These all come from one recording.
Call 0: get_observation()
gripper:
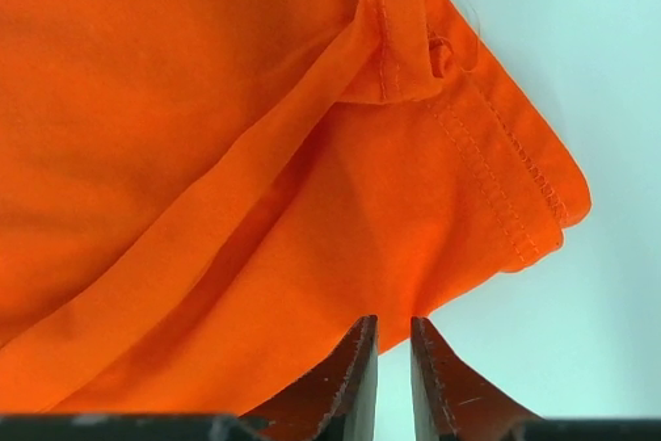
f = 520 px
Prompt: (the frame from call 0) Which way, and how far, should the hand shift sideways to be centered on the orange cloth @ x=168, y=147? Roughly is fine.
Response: 85 mm left

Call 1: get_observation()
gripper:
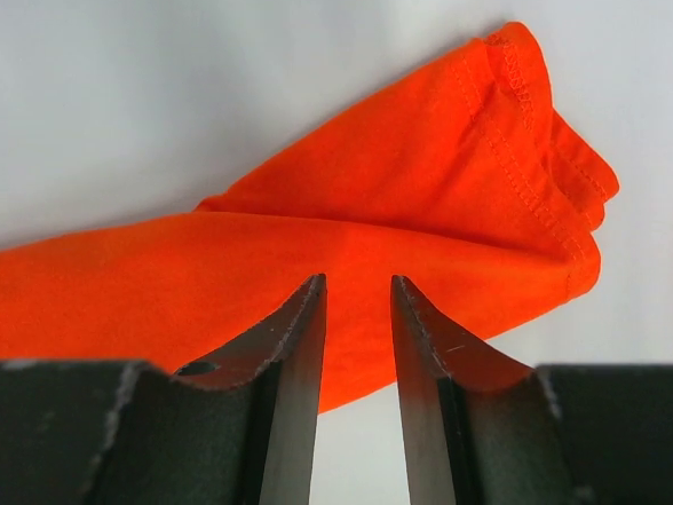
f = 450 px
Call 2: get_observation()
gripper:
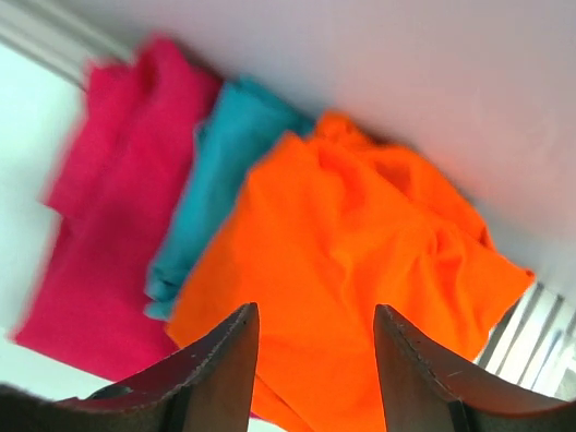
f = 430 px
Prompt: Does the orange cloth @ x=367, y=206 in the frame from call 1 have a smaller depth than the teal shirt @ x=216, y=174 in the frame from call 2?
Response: yes

